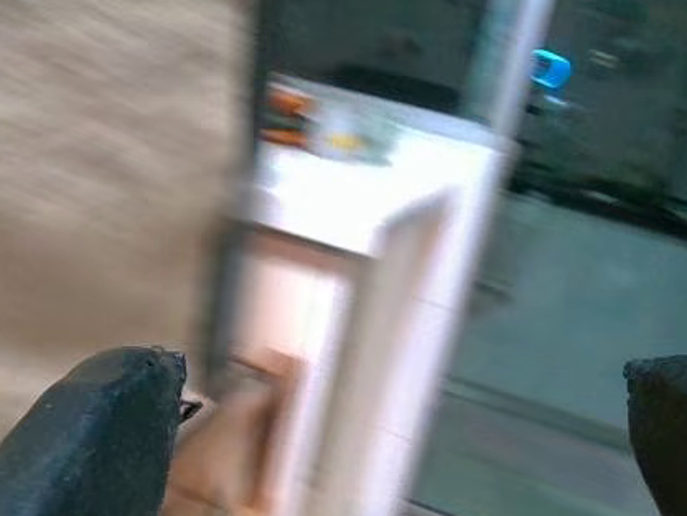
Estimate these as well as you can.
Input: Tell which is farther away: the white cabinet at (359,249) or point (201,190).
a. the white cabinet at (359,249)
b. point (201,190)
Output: a
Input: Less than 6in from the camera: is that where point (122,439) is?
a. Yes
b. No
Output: a
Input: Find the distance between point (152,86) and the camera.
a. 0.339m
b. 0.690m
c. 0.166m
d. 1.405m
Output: a
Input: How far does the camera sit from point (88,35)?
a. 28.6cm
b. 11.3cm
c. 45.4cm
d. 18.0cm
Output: a
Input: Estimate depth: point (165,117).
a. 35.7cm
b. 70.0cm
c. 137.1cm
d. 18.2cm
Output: a
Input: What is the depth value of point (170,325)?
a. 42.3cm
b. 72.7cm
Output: a
